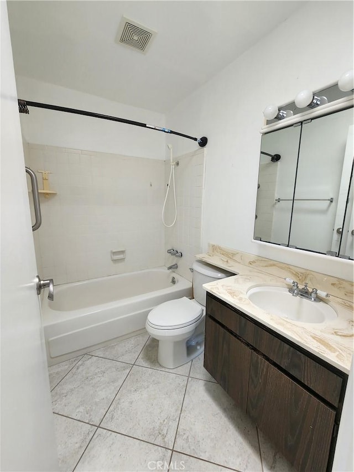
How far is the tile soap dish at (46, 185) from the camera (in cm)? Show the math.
Edge pixels: (39, 170), (48, 197)
Real span ≈ 28.4 cm
Span in the image = √((48 − 39)² + (197 − 170)²) = 28 px
Focal length ≈ 190 px
Distance from the camera = focal length × real span / span in the image = 190 × 28.4 / 28 = 192.7 cm
